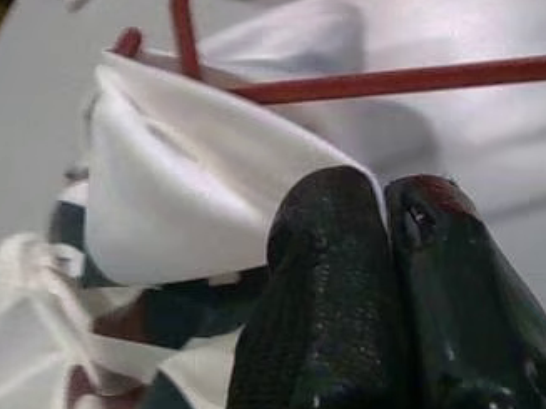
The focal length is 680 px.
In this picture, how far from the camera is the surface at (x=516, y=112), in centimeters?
26.0cm
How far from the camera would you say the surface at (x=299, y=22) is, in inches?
10.7in
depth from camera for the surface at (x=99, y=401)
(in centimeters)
26.9cm
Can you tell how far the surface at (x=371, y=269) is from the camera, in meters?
0.070m
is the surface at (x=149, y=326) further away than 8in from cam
Yes
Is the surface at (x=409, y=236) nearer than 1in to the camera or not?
No
